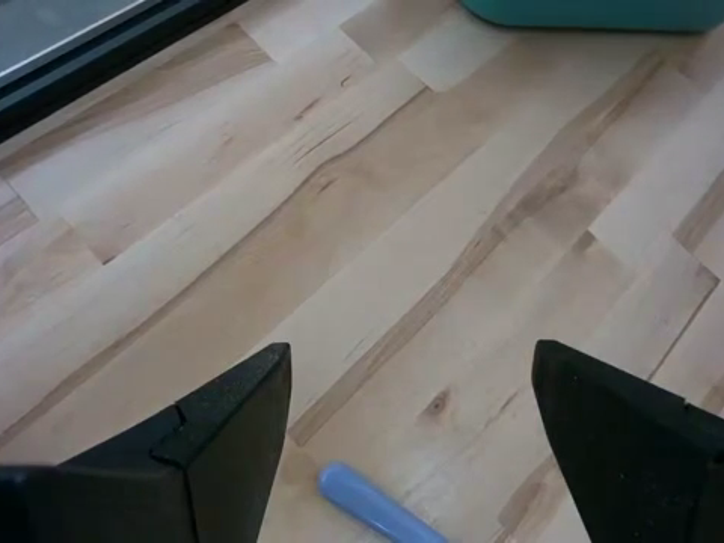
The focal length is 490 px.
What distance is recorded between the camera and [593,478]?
8.2cm

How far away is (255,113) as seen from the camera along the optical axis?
30.8 centimetres

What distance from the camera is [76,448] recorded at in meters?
0.234

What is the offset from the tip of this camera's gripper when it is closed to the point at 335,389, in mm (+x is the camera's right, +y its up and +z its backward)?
(-26, -43, -151)

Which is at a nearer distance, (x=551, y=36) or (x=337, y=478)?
(x=337, y=478)

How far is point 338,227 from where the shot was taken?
0.292 metres

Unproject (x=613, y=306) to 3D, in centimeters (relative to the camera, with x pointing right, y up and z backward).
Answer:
(15.7, -2.2, -30.1)

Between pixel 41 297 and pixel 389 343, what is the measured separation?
7.27 inches

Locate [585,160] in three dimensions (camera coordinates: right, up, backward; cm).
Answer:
(15.5, 7.7, -33.5)

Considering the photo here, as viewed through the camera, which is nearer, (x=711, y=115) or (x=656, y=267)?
(x=656, y=267)

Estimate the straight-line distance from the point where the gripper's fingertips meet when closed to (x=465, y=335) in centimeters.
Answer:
17.9

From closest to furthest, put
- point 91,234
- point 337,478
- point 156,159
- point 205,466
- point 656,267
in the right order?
point 205,466, point 337,478, point 91,234, point 156,159, point 656,267

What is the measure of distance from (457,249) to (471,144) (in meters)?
0.078

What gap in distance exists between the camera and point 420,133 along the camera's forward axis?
1.056ft

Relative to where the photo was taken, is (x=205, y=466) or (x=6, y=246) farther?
(x=6, y=246)

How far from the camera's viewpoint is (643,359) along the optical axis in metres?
0.292

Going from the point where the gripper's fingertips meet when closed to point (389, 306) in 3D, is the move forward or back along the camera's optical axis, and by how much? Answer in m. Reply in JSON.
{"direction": "forward", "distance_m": 0.171}

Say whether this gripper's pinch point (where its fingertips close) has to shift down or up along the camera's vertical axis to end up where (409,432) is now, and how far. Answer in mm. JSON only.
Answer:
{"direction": "down", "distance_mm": 65}

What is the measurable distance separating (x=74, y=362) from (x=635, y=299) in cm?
32.4

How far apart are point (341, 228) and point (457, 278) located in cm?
7.5

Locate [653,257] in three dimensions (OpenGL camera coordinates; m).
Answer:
(0.192, 0.009, -0.317)

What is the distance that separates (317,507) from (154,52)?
28.6 centimetres

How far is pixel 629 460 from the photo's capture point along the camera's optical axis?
7.2 cm

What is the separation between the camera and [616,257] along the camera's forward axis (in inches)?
12.33

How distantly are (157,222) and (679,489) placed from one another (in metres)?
0.271

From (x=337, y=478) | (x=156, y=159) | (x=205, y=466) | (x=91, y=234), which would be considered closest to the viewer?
(x=205, y=466)

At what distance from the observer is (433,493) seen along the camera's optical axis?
0.821ft
